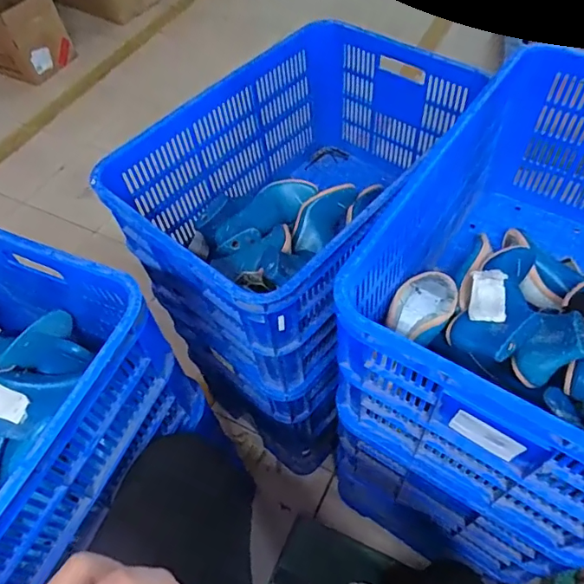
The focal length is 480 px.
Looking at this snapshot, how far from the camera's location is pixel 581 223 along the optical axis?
3.130 feet

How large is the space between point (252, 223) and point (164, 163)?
0.220m

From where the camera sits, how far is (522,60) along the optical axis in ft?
2.548

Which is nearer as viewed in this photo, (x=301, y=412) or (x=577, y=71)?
(x=577, y=71)

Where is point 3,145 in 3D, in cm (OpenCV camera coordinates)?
(-147.3, -75.1, 245.8)

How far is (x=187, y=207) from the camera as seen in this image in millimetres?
985

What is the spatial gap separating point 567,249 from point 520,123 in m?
0.263

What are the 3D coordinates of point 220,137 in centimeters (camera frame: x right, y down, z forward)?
(-14.2, -30.8, 95.7)

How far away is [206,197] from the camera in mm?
1011

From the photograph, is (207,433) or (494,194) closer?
(207,433)

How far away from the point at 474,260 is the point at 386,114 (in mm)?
449

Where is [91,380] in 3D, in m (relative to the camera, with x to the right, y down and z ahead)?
(-0.205, 0.091, 0.491)

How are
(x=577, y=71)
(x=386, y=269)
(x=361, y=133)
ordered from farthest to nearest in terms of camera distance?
1. (x=361, y=133)
2. (x=577, y=71)
3. (x=386, y=269)

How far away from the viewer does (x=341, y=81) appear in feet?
3.542

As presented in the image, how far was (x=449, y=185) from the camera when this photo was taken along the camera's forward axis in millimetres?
738

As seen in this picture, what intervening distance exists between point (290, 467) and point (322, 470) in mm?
89

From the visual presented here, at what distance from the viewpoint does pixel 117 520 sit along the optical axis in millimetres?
804

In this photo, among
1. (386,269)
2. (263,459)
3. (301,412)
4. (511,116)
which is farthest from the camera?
(263,459)

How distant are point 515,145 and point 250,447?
988mm

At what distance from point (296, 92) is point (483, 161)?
0.436 metres

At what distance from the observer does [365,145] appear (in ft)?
3.886

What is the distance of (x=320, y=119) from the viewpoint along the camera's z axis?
1165mm

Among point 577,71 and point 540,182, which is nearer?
point 577,71
